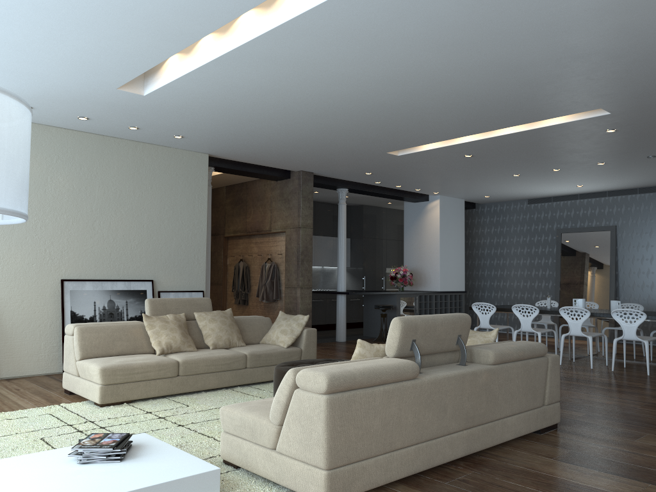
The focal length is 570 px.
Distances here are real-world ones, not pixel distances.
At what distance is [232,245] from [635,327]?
7103 millimetres

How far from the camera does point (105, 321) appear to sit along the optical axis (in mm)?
7150

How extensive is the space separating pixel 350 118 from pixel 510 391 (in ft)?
11.8

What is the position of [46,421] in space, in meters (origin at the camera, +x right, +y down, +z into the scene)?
(-2.24, 1.39, 4.51)

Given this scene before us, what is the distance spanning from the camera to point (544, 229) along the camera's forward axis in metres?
12.3

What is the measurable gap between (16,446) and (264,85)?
359 cm

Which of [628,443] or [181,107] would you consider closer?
[628,443]

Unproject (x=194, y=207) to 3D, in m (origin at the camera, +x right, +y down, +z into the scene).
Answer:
(-1.92, -0.56, 8.18)

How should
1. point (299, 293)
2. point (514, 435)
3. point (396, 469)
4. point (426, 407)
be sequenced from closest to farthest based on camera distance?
1. point (396, 469)
2. point (426, 407)
3. point (514, 435)
4. point (299, 293)

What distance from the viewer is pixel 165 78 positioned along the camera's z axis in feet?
17.6

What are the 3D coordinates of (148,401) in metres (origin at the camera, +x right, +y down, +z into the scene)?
(-1.67, 1.45, 5.31)

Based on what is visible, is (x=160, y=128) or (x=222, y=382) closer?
(x=222, y=382)

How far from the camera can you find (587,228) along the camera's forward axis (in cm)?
1161

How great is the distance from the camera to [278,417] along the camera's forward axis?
3.12 metres

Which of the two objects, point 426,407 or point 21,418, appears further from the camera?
point 21,418

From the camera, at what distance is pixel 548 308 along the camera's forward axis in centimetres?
925

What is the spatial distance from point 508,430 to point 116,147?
5902 millimetres

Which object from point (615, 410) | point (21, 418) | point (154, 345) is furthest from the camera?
point (154, 345)

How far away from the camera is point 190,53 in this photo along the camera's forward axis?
504 centimetres

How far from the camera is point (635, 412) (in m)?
5.15

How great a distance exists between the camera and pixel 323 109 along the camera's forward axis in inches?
241

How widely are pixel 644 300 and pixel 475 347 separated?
27.4ft

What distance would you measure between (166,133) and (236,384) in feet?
10.9
